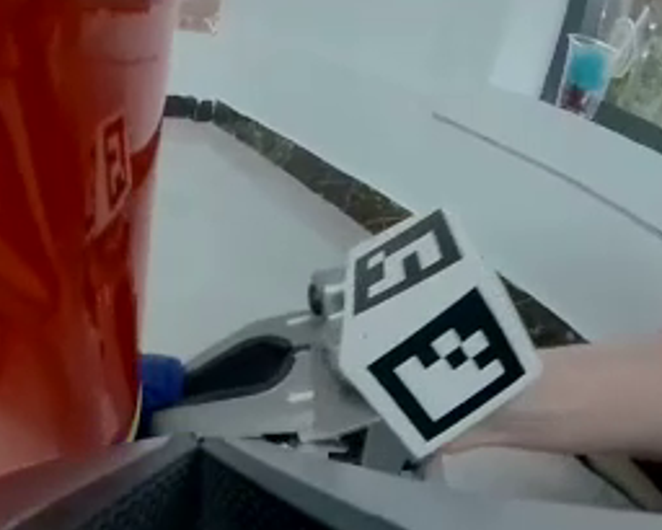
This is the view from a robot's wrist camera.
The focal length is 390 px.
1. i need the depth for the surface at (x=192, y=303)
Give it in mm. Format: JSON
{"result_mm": 545}
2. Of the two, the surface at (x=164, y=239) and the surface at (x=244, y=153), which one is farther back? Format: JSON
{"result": "surface at (x=244, y=153)"}
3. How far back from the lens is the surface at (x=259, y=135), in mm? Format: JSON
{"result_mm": 1225}
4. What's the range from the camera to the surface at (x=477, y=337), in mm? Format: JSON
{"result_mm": 155}
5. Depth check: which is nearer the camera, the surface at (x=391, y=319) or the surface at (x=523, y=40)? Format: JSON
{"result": "surface at (x=391, y=319)"}
